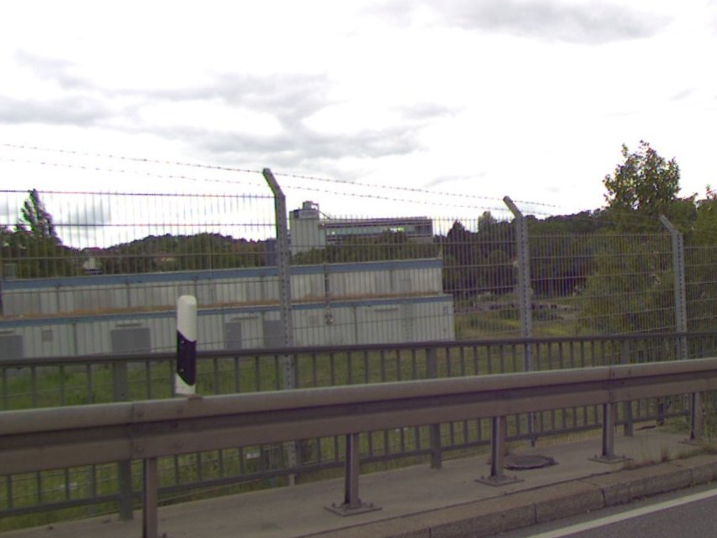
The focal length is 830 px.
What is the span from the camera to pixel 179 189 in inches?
231

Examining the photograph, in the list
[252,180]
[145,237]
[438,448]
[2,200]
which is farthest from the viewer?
[438,448]

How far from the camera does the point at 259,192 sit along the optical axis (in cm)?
620

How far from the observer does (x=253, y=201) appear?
6.26 metres

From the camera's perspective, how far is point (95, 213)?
5.58m

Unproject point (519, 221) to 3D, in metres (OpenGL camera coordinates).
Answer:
(1.52, 0.43, -7.69)

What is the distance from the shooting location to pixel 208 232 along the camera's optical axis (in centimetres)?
601

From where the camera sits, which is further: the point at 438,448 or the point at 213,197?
the point at 438,448

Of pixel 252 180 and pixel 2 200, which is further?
pixel 252 180

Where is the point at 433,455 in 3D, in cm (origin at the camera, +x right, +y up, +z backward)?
(212, -496, -2275)

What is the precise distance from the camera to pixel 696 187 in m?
11.7

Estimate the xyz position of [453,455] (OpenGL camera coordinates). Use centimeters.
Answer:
(269, -502, -2295)

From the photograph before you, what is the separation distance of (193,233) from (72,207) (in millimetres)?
796

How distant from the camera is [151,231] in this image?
19.0 ft

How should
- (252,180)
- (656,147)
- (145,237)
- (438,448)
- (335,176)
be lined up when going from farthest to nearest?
(438,448), (656,147), (335,176), (252,180), (145,237)

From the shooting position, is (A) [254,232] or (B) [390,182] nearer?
(A) [254,232]

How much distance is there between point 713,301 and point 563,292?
4.27 meters

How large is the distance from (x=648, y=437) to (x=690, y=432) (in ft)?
1.60

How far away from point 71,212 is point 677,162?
906 centimetres

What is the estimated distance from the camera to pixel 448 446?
23.4 meters

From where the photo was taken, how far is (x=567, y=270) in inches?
315

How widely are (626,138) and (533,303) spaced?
17.6 ft

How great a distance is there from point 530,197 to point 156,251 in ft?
12.3
